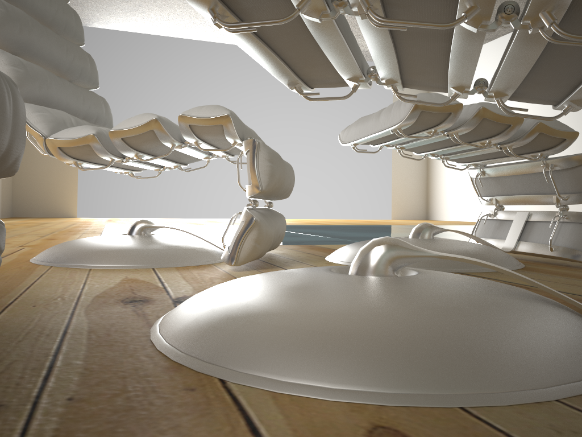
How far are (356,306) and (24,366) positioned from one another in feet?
1.01

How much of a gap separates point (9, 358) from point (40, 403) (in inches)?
5.3

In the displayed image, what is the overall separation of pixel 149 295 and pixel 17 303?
0.19m

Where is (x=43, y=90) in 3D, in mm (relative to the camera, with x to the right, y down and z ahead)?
(-636, -290, 1294)

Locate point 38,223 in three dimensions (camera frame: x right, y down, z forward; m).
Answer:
(-2.02, 0.16, 4.04)

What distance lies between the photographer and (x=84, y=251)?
123 cm

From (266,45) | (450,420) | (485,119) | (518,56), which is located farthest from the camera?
(485,119)

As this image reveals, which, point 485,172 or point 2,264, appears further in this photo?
point 485,172

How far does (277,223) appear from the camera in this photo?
1.43 metres

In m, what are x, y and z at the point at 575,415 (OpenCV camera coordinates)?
(0.20, 0.15, 0.36)

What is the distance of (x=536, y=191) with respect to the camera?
147cm

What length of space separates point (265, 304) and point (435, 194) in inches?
306

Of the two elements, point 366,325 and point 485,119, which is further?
point 485,119

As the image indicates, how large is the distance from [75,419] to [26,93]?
3.66 ft

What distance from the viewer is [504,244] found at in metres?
1.54

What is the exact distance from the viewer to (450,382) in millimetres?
386

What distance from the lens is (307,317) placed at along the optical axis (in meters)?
0.47

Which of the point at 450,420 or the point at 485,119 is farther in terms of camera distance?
the point at 485,119

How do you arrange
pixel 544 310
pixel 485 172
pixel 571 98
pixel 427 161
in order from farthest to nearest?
pixel 427 161 > pixel 485 172 > pixel 571 98 > pixel 544 310

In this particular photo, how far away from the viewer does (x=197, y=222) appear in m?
5.13

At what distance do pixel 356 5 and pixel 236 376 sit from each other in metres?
0.36

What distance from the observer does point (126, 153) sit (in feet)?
4.02

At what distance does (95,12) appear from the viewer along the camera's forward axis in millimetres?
5994
